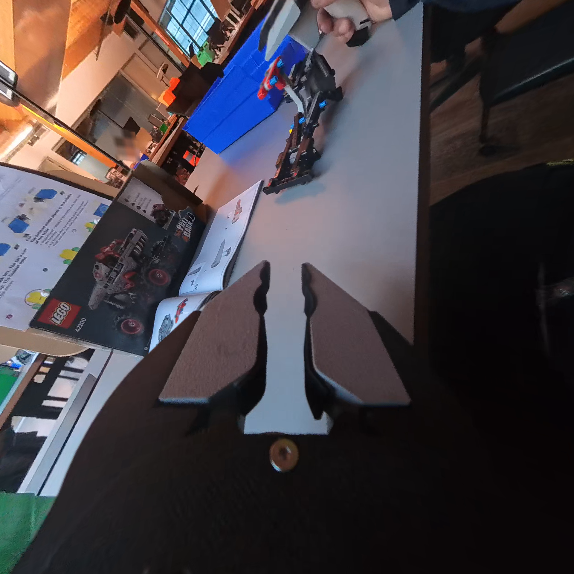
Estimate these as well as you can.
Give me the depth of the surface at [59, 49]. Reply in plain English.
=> Around 3.839m.
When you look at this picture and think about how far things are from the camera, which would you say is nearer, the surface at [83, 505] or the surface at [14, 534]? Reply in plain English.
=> The surface at [83, 505] sits closer.
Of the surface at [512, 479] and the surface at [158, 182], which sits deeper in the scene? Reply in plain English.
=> That's the surface at [158, 182].
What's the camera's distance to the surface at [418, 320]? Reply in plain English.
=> Roughly 0.140m from the viewpoint.
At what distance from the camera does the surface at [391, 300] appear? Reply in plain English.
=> Close to 0.153m.
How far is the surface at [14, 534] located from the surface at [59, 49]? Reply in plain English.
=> ~6.372m
